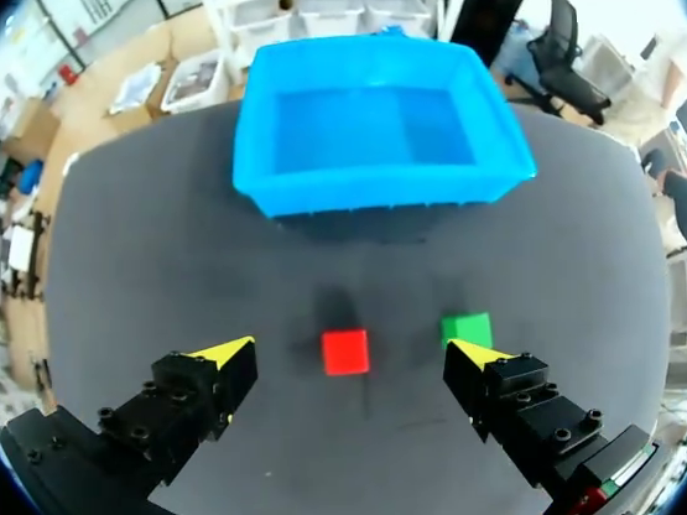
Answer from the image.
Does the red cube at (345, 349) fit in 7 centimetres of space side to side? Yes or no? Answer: yes
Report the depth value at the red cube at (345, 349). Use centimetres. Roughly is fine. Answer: 17
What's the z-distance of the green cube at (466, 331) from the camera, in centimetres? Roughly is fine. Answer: 18
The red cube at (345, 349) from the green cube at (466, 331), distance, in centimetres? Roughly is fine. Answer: 9
